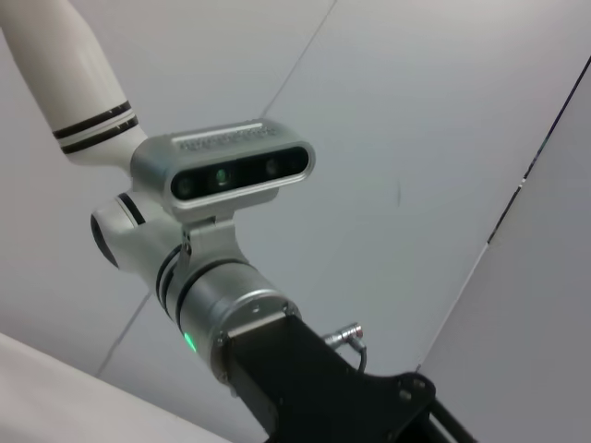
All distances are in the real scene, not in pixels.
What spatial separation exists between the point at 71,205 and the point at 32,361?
197 mm

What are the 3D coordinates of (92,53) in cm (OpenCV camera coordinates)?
(-13.8, -11.2, 37.2)

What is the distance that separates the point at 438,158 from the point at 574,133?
0.672 ft

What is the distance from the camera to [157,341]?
0.77 m

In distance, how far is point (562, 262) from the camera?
2.383ft

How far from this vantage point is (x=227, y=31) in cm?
76.1

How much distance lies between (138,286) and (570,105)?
711 mm

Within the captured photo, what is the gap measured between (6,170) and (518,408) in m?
0.68

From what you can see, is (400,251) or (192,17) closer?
(192,17)

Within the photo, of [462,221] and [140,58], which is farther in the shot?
[462,221]

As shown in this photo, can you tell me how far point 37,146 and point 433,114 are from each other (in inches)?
21.85

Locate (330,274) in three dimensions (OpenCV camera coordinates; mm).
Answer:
(42, 77, 825)

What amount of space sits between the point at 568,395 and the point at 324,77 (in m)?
0.51

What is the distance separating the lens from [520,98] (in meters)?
0.88

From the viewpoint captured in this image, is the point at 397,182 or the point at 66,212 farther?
the point at 397,182

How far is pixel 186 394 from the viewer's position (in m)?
0.78

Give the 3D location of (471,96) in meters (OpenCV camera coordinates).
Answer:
(0.261, -0.194, 0.865)

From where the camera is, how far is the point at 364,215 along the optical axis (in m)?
0.83

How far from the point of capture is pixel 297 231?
809 millimetres

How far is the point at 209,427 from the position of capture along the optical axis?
0.79m

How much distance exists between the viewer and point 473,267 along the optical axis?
2.873ft
